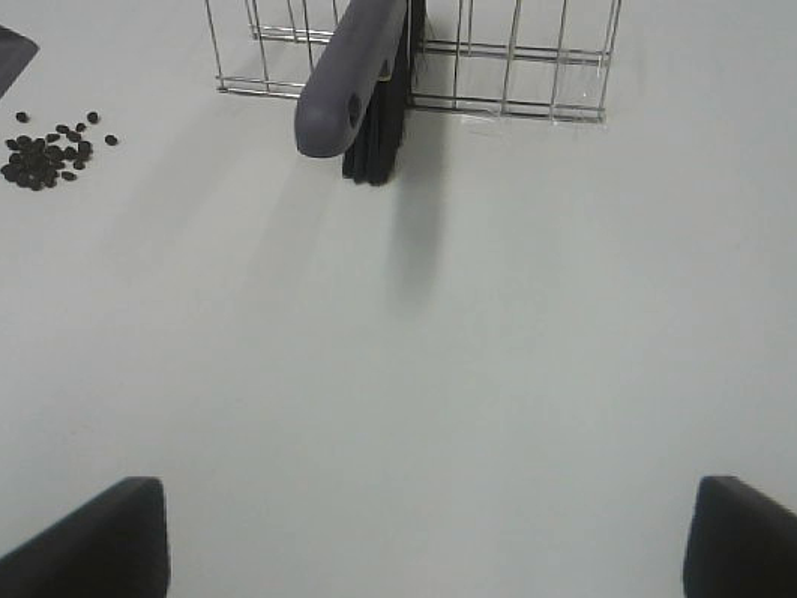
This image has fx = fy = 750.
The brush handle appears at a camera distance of 0.39 m.
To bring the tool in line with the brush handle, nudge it left.
